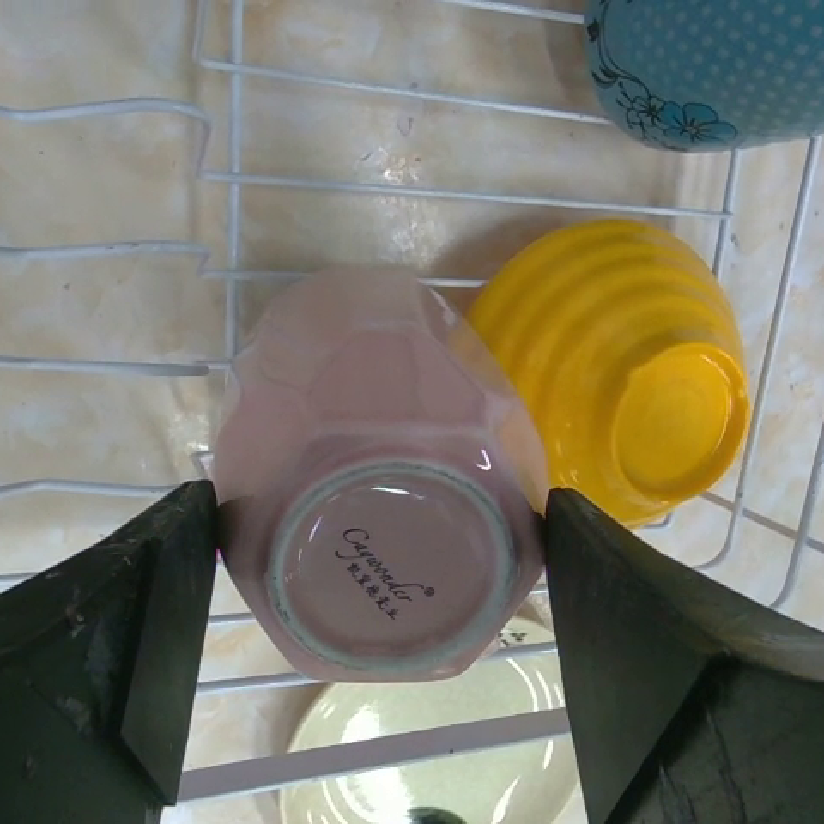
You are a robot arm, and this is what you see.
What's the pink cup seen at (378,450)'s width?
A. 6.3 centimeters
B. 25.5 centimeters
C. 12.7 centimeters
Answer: A.
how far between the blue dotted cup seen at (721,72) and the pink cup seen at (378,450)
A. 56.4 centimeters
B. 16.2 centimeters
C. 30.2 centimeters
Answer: B.
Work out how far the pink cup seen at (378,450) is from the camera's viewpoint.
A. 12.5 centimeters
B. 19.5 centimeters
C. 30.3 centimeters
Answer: A.
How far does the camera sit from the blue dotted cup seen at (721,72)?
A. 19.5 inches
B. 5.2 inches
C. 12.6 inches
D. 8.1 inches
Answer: D.
